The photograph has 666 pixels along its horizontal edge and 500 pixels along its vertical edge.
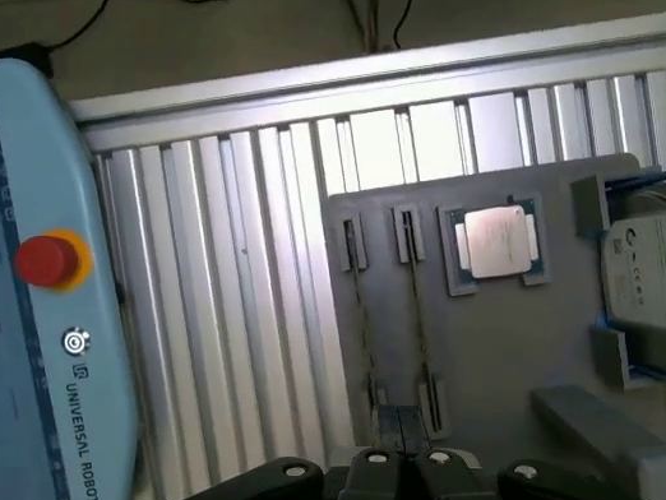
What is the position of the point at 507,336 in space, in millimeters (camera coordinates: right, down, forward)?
(113, 56, 318)

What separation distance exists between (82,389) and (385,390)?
0.185 metres

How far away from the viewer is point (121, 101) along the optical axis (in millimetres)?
344

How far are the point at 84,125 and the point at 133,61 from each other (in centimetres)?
100.1

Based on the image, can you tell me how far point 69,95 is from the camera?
124.6cm

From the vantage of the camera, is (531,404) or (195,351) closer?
(531,404)

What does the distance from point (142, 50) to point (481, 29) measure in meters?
0.798

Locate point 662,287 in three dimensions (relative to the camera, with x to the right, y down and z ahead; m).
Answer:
(0.170, 0.019, 0.247)

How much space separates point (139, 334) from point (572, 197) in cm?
30.0

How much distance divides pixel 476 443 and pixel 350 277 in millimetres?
136

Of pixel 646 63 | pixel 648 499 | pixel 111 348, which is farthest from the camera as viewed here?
pixel 646 63

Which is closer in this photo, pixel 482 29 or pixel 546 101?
pixel 546 101

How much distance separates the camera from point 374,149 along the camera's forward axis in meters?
0.335

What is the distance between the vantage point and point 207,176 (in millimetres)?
343

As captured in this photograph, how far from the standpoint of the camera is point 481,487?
3.67 inches

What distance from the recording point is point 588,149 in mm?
327

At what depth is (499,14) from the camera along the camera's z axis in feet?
3.700

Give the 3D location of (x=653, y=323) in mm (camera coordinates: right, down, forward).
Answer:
(173, 39, 259)

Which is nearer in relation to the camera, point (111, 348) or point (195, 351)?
point (111, 348)

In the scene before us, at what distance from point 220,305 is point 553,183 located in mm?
234

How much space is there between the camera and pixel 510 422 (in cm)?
31.7

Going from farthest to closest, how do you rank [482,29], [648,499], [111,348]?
1. [482,29]
2. [111,348]
3. [648,499]

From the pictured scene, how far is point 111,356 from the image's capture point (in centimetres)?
30.2
